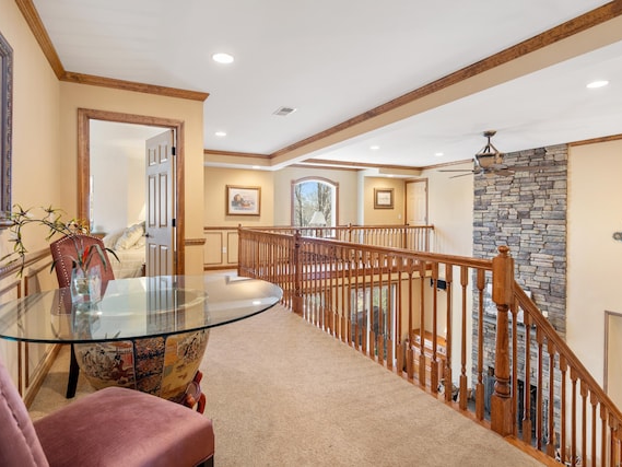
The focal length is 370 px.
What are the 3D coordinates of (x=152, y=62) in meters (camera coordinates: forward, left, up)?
(3.16, 1.34, 1.44)

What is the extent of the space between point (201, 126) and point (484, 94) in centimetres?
280

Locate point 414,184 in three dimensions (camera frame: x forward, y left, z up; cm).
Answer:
(971, -272, 129)

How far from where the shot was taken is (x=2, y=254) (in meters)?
1.91

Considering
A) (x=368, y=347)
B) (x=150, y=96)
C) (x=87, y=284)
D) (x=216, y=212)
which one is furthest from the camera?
(x=216, y=212)

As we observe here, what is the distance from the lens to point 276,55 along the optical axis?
301 centimetres

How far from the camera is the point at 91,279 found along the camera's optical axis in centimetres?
190

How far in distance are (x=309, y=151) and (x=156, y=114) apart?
280 cm

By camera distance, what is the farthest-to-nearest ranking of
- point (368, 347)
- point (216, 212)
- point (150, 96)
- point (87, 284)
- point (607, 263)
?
point (216, 212)
point (607, 263)
point (150, 96)
point (368, 347)
point (87, 284)

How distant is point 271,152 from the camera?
7.33m

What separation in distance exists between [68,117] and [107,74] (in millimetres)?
530

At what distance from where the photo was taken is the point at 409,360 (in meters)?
2.53

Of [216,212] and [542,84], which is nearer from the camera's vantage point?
[542,84]

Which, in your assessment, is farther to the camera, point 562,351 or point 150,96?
point 150,96

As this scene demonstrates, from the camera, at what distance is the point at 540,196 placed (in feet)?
21.2

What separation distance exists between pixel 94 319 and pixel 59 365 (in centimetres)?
155

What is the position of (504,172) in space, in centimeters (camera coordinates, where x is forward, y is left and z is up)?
(531, -278, 88)

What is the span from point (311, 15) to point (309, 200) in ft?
22.2

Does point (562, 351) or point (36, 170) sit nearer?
point (562, 351)

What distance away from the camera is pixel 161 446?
1.05 meters

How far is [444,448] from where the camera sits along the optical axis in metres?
1.78

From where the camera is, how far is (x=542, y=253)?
639 cm

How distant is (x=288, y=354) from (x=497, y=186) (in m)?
6.03
